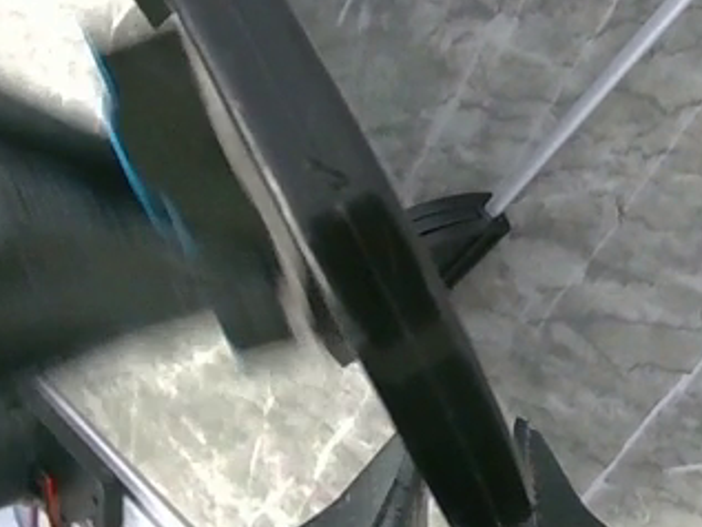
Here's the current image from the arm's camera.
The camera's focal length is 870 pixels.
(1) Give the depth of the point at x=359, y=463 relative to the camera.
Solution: 12.5 inches.
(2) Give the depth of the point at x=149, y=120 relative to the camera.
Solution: 6.0 inches.
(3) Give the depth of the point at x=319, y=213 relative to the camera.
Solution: 3.4 inches.
